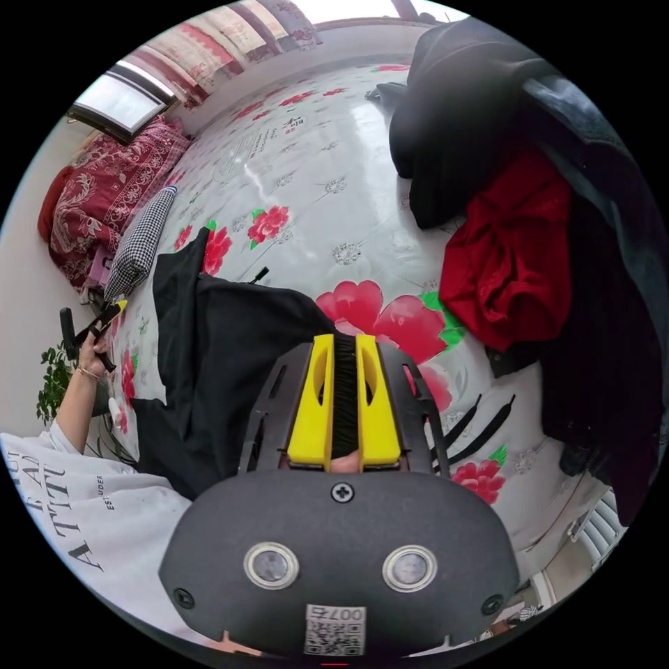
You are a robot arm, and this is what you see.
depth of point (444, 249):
209 mm
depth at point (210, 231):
369 mm
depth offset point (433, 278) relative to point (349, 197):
-52 mm
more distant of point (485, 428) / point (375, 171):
point (375, 171)
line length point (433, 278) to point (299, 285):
179 mm
